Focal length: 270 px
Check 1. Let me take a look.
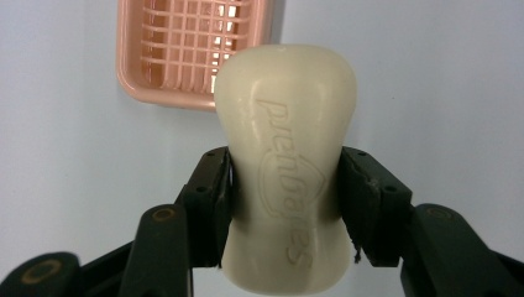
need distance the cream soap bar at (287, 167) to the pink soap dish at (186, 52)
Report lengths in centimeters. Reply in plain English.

The distance from the cream soap bar at (287, 167) to the pink soap dish at (186, 52) is 12.4 centimetres.

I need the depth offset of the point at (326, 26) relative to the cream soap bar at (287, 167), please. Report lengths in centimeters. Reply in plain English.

How much farther the point at (326, 26) is than the cream soap bar at (287, 167) from the camera: 9.4 centimetres.

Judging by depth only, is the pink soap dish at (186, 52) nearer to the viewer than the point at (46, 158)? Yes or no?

yes

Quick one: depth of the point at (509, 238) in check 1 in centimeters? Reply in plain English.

The point at (509, 238) in check 1 appears at a camera distance of 18.0 centimetres.

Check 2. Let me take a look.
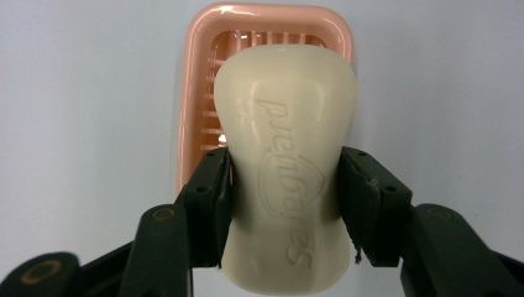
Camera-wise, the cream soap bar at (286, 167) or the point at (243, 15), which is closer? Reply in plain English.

In the depth comparison of the cream soap bar at (286, 167) and the point at (243, 15), the closer one is the cream soap bar at (286, 167).

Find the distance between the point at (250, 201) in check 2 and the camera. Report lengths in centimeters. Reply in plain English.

The camera depth at the point at (250, 201) in check 2 is 8.8 centimetres.

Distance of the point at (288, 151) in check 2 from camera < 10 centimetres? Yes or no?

yes

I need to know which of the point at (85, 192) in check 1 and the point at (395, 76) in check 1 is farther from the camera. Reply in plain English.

When the point at (85, 192) in check 1 and the point at (395, 76) in check 1 are compared by camera distance, the farther is the point at (85, 192) in check 1.

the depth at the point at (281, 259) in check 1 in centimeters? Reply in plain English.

Relative to the camera, the point at (281, 259) in check 1 sits at a depth of 8.8 centimetres.

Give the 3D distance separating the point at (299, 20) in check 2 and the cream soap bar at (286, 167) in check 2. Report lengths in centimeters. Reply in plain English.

distance from the point at (299, 20) in check 2 to the cream soap bar at (286, 167) in check 2 is roughly 10.4 centimetres

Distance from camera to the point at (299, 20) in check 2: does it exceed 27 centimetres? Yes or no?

no

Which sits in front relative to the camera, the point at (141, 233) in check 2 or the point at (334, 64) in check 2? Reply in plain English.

When the point at (141, 233) in check 2 and the point at (334, 64) in check 2 are compared by distance to the camera, the closer is the point at (141, 233) in check 2.

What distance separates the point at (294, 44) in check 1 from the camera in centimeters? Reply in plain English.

The distance from the camera to the point at (294, 44) in check 1 is 18.2 centimetres.

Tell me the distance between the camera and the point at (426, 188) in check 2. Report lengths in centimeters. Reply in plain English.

In camera coordinates, the point at (426, 188) in check 2 has a depth of 16.4 centimetres.

